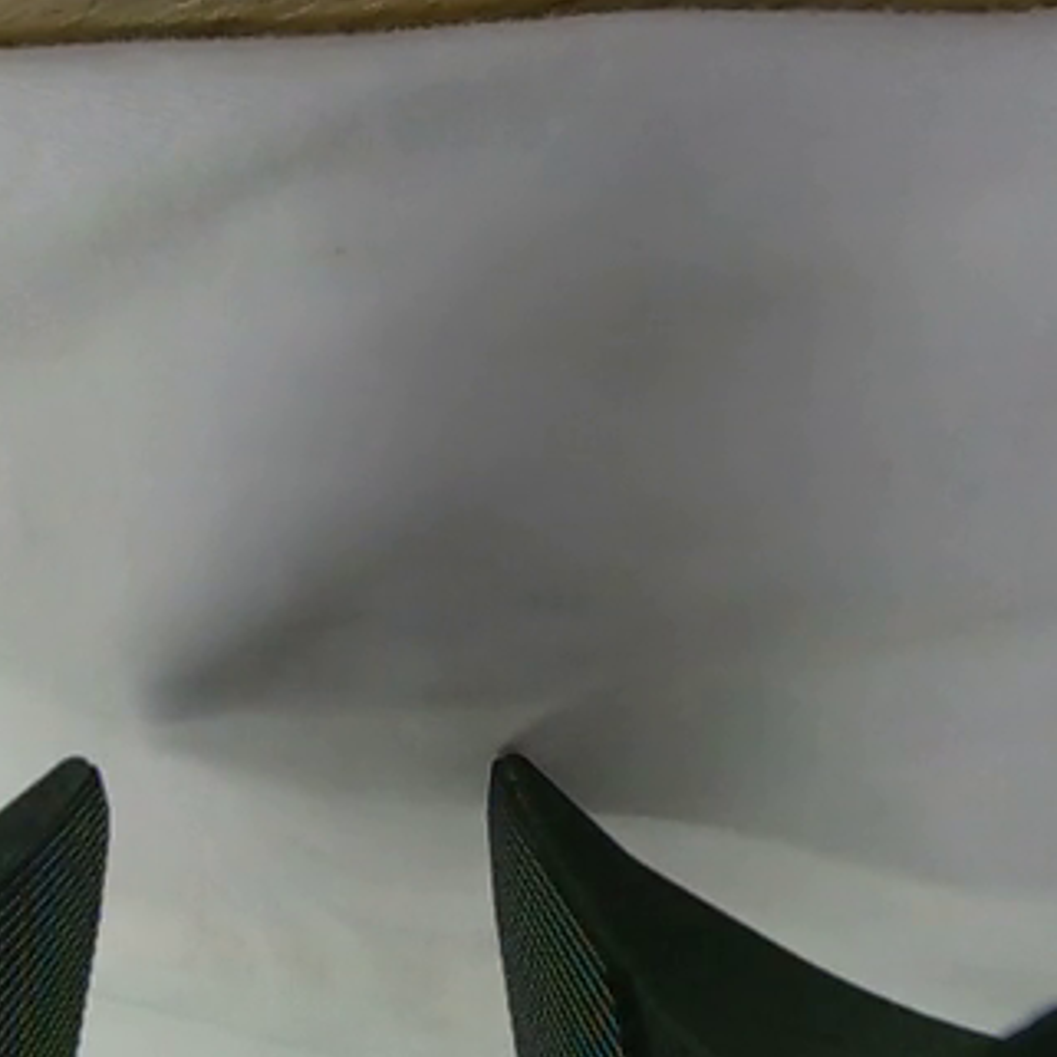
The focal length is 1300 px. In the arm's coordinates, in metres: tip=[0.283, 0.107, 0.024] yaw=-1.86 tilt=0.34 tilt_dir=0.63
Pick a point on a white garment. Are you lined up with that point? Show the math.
White garment: pixel (828, 426)
Spot straight below the gripper: (316, 722)
Offset right in the image ≈ 0.049 m
Offset up in the image ≈ 0.048 m
Image right, in the arm's axes = (cos(yaw), sin(yaw)) = (cos(-1.86), sin(-1.86)) = (-0.285, -0.958)
Image up, in the arm's axes = (-sin(yaw), cos(yaw)) = (0.958, -0.285)
Move = offset right × image right + offset up × image up = 0.049 × (-0.285, -0.958) + 0.048 × (0.958, -0.285) = (0.032, -0.061) m
Target = tip + move = (0.283, 0.107) + (0.032, -0.061) = (0.315, 0.046) m
Distance to move = √(0.032² + (-0.061)²) = 0.069 m
Lined up (within 0.02 m)? 0.069 ≥ 0.02, so no
